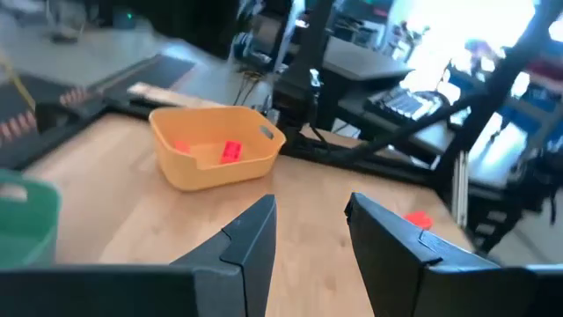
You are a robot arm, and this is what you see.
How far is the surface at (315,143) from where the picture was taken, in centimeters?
63.8 cm

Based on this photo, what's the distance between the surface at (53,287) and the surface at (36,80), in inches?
119.0 in

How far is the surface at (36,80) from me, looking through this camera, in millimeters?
2251 mm

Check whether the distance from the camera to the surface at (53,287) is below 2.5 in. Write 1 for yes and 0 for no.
1

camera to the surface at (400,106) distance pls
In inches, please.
31.4 in

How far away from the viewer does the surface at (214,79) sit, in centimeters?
335.5 cm

